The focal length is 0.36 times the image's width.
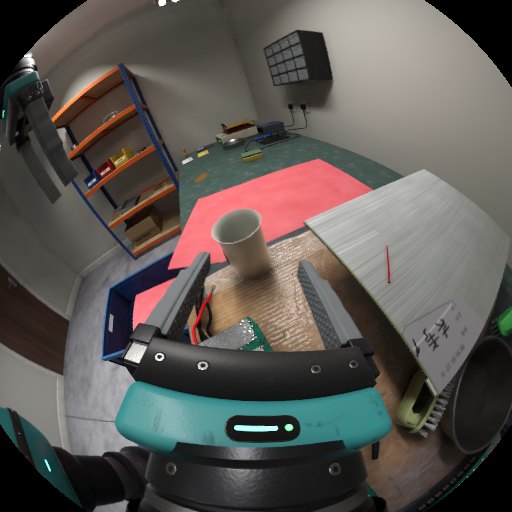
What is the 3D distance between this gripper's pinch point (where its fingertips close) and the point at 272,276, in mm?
165

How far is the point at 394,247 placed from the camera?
196 millimetres

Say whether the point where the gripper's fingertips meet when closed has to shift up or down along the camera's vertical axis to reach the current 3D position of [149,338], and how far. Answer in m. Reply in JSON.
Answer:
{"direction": "down", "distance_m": 0.027}

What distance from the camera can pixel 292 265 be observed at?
33.2cm

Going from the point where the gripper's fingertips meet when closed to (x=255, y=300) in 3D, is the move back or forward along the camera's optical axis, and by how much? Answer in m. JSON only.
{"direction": "forward", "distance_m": 0.137}

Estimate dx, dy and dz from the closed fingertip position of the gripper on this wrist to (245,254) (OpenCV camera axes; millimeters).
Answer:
(-15, -10, 109)

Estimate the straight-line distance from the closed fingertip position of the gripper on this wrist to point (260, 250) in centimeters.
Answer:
12.3

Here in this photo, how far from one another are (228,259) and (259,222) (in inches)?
3.24

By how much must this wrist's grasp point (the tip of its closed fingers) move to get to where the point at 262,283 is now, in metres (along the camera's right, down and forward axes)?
(0.013, 0.041, 0.156)

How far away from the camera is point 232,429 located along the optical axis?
0.03 m

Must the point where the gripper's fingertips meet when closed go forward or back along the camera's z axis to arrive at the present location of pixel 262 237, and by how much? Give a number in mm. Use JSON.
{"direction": "forward", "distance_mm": 120}

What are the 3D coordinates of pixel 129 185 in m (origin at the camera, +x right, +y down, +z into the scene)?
(-1.427, -0.795, 1.638)

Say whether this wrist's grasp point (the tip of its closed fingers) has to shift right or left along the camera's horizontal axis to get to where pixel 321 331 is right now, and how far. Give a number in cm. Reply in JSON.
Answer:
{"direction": "right", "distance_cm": 4.1}

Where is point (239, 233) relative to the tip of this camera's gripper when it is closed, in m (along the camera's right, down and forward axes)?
(-0.029, -0.049, 0.168)

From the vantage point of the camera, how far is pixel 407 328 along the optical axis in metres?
0.13

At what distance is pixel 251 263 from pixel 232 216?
8.6cm

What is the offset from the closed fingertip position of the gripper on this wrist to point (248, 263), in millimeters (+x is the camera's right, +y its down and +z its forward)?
(-11, 4, 125)

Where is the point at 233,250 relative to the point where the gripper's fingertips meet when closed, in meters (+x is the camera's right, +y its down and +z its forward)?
(-0.032, -0.016, 0.102)

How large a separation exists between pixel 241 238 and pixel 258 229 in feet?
0.29

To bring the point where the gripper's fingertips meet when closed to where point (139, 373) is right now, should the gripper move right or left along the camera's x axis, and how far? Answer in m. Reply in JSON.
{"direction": "left", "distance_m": 0.035}
